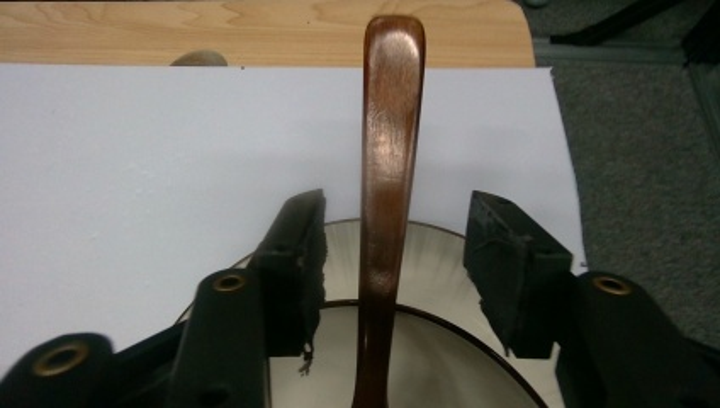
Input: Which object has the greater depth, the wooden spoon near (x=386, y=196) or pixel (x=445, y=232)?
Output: That's pixel (x=445, y=232).
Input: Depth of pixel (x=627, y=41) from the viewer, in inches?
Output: The camera is 42.8 inches from pixel (x=627, y=41).
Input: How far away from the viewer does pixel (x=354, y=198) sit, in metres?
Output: Roughly 0.203 metres.
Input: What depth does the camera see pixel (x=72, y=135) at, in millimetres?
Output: It's roughly 237 millimetres from the lens.
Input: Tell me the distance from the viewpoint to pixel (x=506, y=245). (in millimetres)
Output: 81 millimetres, roughly.
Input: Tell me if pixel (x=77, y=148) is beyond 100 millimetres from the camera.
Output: Yes
